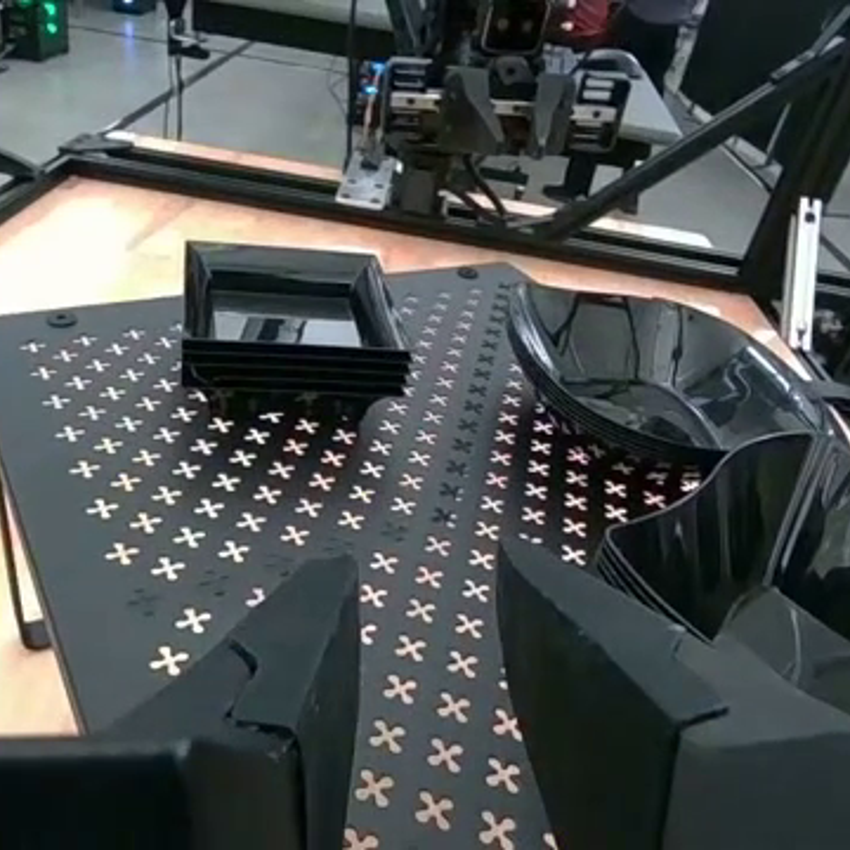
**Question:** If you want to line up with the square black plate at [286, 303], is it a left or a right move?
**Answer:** Should be left.

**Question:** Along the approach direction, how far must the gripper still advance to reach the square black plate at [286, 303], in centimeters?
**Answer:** It's 14.9 cm.

